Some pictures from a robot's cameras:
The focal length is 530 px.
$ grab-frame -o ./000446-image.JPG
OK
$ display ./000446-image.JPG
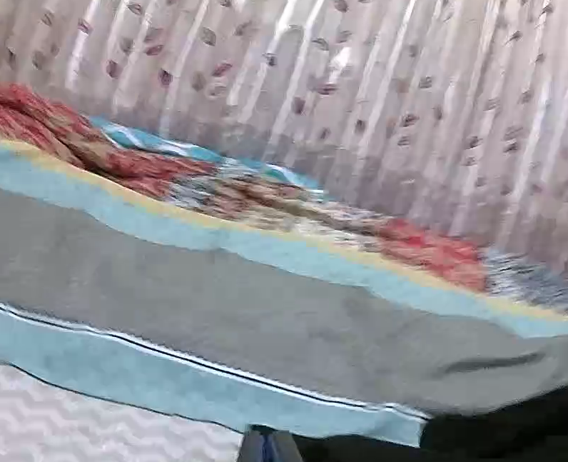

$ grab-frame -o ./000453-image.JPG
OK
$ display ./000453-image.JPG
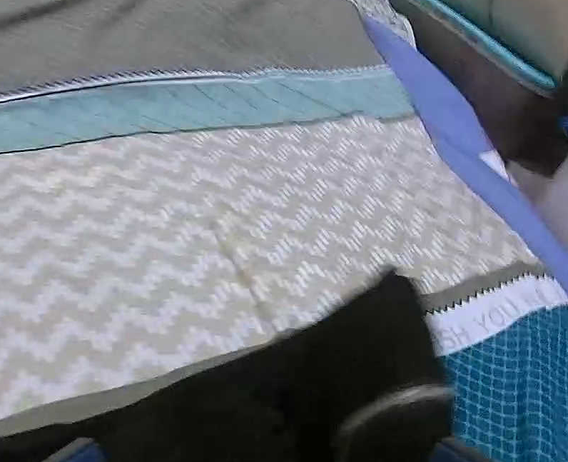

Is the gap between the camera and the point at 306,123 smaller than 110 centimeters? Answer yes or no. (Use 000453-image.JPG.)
yes
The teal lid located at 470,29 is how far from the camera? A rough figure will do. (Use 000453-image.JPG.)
74 centimeters
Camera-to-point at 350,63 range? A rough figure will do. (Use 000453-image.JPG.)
72 centimeters
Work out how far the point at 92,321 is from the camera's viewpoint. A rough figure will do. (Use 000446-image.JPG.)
61 centimeters
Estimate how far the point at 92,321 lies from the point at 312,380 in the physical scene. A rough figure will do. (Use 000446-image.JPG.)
28 centimeters
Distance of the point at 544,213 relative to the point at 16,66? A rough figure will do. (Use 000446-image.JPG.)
155 centimeters
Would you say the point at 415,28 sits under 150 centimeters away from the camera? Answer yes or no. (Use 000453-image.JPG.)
yes
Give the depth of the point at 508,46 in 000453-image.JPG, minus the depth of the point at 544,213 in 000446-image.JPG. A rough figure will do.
-70 centimeters
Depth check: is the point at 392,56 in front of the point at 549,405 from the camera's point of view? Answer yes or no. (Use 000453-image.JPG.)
no
